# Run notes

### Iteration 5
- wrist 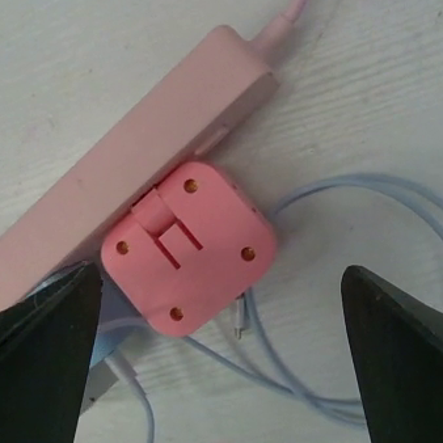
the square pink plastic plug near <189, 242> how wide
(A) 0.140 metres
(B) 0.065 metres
(B) 0.065 metres

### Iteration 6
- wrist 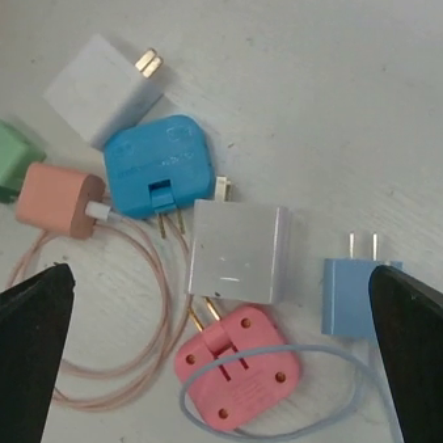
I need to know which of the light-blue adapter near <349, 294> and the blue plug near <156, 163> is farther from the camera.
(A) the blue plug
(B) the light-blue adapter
(A) the blue plug
